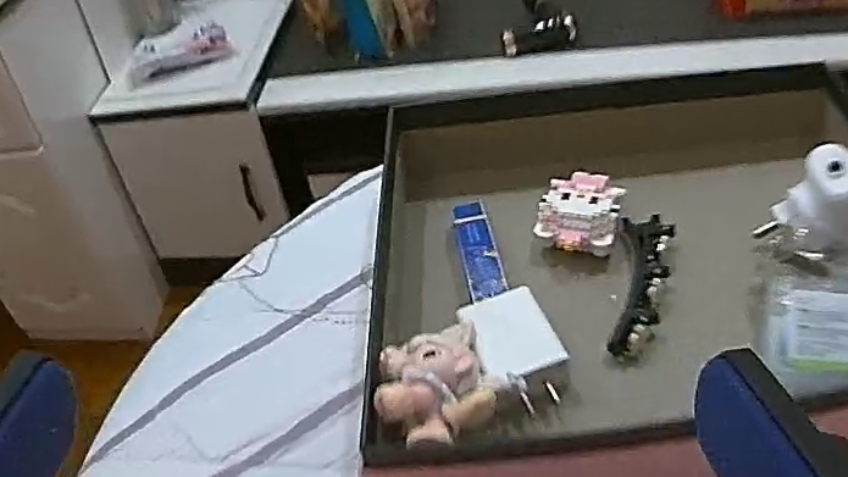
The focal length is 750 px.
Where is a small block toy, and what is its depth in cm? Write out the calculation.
Pixel: (577, 216)
Edges: (538, 203), (621, 221)
Apparent size = √((621 − 538)² + (221 − 203)²) = 85 px
Actual size ≈ 4.6 cm
Depth = focal length × actual size / apparent size = 750 × 4.6 / 85 = 40.6 cm
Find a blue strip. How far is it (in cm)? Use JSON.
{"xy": [480, 253], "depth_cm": 39.5}
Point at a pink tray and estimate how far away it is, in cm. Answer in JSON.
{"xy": [517, 476], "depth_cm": 27.0}
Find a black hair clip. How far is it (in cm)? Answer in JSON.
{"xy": [641, 287], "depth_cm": 35.6}
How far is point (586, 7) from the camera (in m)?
1.28
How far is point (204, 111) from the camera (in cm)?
119.8
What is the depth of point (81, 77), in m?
1.22
